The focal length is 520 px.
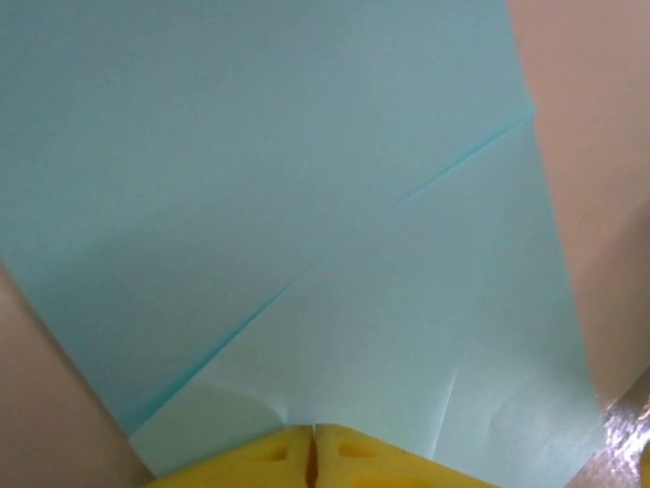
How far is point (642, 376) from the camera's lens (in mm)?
160

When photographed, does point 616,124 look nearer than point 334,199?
No

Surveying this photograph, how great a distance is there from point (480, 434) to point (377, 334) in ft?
0.144

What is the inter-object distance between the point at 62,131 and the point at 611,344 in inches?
5.78

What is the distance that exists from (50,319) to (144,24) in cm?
4.2

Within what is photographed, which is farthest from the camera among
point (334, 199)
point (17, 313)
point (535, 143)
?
point (535, 143)

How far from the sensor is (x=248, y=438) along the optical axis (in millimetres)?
88

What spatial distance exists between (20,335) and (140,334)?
0.016 m

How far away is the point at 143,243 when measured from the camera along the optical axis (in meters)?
0.073

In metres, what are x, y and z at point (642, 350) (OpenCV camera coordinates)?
(0.095, 0.032, 0.158)

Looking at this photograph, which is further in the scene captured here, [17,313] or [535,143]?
[535,143]

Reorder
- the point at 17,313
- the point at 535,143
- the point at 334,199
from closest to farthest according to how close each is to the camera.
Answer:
the point at 17,313, the point at 334,199, the point at 535,143

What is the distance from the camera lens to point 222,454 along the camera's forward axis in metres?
0.078

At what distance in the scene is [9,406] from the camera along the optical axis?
0.218ft

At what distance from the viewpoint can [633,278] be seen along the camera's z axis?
14.8 centimetres

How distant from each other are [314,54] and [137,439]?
2.60 inches

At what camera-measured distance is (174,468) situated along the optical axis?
0.081 metres

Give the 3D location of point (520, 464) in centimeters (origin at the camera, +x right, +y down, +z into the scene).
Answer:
(5.0, 5.7, 13.3)

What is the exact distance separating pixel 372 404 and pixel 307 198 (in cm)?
4.4

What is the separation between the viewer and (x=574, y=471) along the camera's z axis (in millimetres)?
148

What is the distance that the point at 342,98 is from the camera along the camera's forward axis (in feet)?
0.286

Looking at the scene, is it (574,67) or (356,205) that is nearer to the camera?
(356,205)

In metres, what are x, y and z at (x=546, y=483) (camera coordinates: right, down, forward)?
(0.060, 0.065, 0.141)
